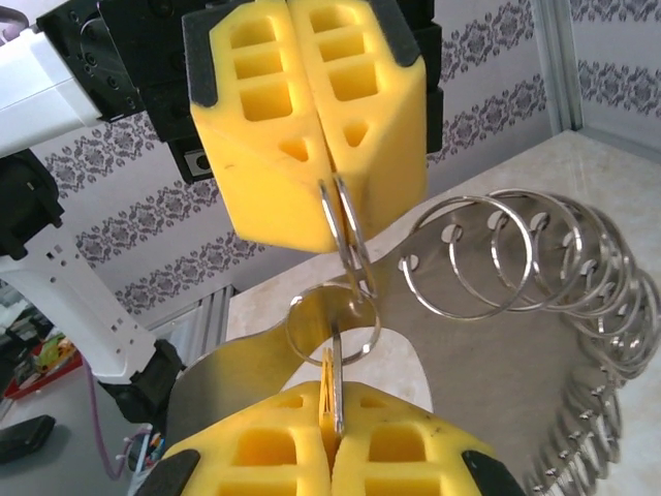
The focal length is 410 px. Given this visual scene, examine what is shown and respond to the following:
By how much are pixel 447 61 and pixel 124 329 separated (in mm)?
640

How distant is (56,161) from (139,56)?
692 mm

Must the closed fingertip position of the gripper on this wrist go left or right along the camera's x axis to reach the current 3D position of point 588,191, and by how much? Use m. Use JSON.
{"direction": "right", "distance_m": 0.372}

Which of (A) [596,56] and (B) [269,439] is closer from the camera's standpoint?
(B) [269,439]

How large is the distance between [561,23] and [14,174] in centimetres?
78.5

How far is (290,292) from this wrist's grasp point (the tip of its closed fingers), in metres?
0.635

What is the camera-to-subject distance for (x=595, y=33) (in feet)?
2.023

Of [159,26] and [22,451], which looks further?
[22,451]

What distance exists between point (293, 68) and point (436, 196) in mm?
701

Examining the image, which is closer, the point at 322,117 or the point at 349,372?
the point at 322,117

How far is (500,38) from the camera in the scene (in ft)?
2.236

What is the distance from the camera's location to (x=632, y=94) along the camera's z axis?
604 millimetres

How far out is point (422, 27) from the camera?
13.9cm

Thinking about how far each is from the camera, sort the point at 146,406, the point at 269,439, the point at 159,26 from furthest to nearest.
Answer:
the point at 146,406 → the point at 159,26 → the point at 269,439

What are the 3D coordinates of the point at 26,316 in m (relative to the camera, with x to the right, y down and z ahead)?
(-0.915, 0.193, 1.207)

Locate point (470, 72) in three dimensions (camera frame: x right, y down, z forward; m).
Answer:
(0.243, -0.312, 0.703)

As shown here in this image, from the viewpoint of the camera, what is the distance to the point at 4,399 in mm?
888

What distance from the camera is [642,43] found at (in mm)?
547

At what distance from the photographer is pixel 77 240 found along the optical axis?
2.458 feet

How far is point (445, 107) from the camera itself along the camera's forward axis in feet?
2.389

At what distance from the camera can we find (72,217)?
72.6 centimetres

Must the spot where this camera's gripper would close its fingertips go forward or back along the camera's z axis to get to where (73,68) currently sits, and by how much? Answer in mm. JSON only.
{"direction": "forward", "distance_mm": 123}

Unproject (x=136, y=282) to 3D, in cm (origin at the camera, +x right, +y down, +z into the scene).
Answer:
(-38.8, 6.1, 81.0)

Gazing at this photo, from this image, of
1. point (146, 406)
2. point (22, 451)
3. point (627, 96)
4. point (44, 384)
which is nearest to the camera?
point (146, 406)

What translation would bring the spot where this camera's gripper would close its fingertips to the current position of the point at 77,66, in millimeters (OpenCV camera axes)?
(-135, -134, 121)

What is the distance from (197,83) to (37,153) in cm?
74.6

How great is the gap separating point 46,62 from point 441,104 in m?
0.212
